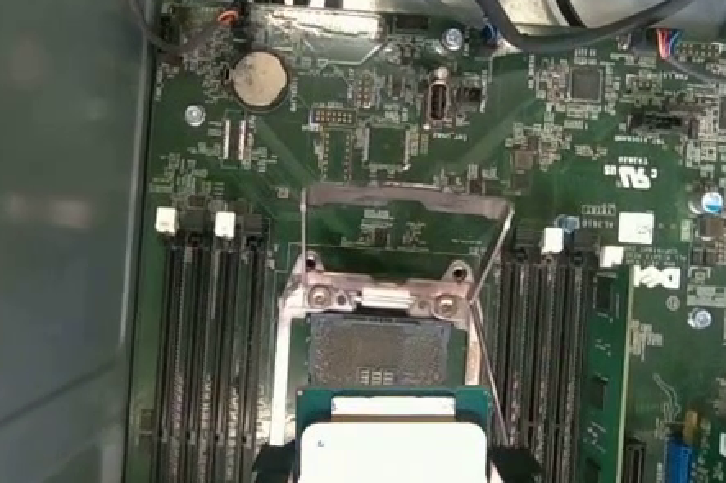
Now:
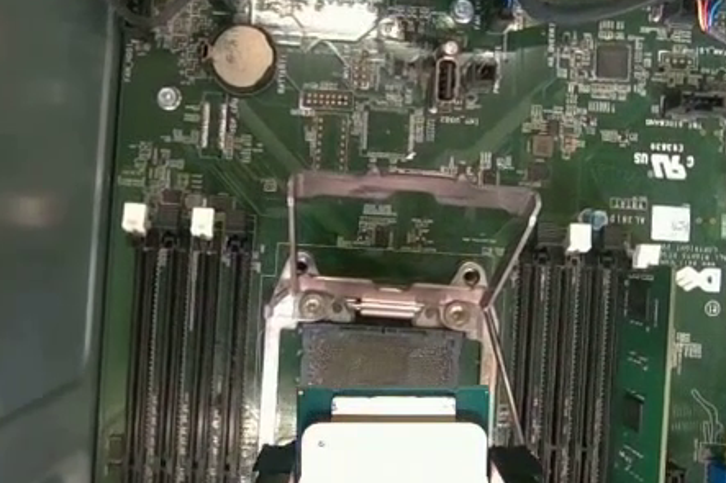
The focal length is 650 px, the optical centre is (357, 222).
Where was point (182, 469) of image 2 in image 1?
[205, 440]
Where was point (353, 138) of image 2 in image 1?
[356, 151]
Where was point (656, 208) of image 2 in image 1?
[623, 214]
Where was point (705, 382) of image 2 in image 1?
[666, 368]
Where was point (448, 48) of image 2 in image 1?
[439, 72]
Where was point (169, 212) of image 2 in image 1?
[195, 215]
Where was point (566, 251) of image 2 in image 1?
[541, 251]
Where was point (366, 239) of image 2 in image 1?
[366, 240]
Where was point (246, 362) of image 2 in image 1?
[261, 347]
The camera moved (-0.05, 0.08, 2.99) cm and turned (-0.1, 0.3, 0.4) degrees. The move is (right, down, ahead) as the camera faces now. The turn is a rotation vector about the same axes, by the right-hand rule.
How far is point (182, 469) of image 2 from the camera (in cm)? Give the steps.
Same point in image 1: (205, 440)
Lens distortion: small
With the camera's turn undone = (205, 440) rotated by (0.1, -0.3, -0.4) degrees = (203, 440)
Parallax in y = 440 - 469 = -29 px
Pixels from centre = 440 - 222 = 218 px
Depth = (focal length · move down - pixels from centre · move ahead) / parallax = (650 · 0.08 - 218 · 2.99) / (-29) = (52 - 651.82) / (-29) = -599.82 / (-29) = 20.7 cm
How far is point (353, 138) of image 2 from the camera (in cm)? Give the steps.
Same point in image 1: (356, 151)
Lens distortion: small
With the camera's turn undone = (356, 151) rotated by (0.1, -0.3, -0.4) degrees = (352, 150)
Parallax in y = 150 - 138 = 12 px
Pixels from centre = 150 - 222 = -72 px
Depth = (focal length · move down - pixels from centre · move ahead) / parallax = (650 · 0.08 - (-72) · 2.99) / 12 = (52 - (-215.28)) / 12 = 267.28 / 12 = 22.3 cm
